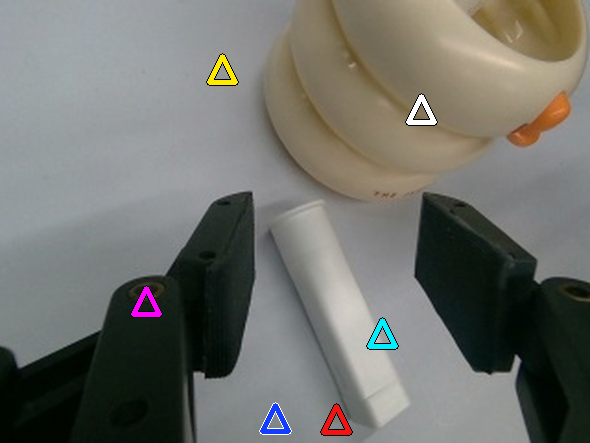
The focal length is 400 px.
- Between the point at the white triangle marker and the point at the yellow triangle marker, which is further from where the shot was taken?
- The point at the yellow triangle marker
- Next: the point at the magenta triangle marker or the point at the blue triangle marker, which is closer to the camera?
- The point at the magenta triangle marker
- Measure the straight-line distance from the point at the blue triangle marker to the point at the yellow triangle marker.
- 155 mm
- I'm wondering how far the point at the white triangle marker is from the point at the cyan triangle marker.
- 102 mm
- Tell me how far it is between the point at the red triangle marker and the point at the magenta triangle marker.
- 120 mm
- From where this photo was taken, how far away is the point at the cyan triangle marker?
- 181 mm
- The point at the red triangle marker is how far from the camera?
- 160 mm
